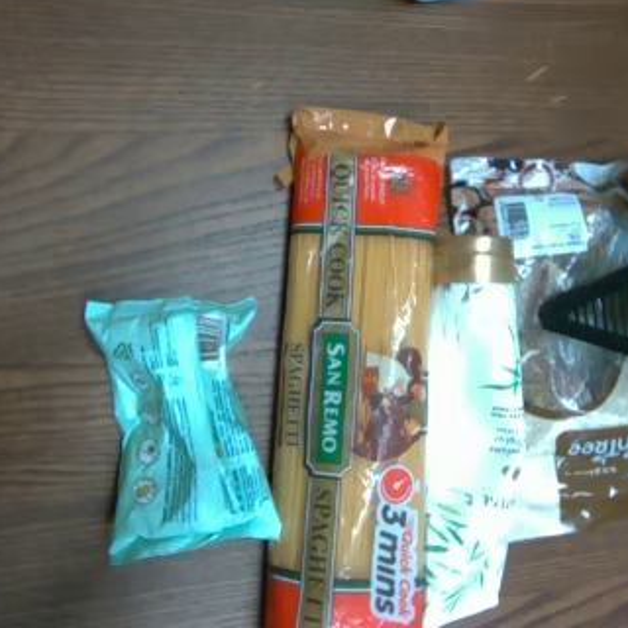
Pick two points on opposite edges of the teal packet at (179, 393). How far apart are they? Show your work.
True span ~ 12.3 cm
Edge pixels: (169, 300), (196, 546)
Span in the image = sqrt((196 - 169)**2 + (546 - 300)**2) = 247 px
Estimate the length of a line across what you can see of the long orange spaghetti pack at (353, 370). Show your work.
True span ~ 7.6 cm
Edge pixels: (282, 367), (425, 374)
Span in the image = sqrt((425 - 282)**2 + (374 - 367)**2) = 143 px
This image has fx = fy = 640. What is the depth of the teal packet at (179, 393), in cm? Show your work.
Distance = focal length * true span / span in the image = 640 * 12.3 / 247 = 31.9 cm
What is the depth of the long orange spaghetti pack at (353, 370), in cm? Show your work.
Distance = focal length * true span / span in the image = 640 * 7.6 / 143 = 34.0 cm
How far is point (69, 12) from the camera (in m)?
0.355
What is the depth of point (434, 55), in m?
0.411
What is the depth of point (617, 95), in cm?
44.5
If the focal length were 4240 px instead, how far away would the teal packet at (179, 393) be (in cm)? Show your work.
Distance = focal length * true span / span in the image = 4240 * 12.3 / 247 = 211.1 cm
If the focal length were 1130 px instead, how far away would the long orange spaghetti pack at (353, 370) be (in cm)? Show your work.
Distance = focal length * true span / span in the image = 1130 * 7.6 / 143 = 60.1 cm
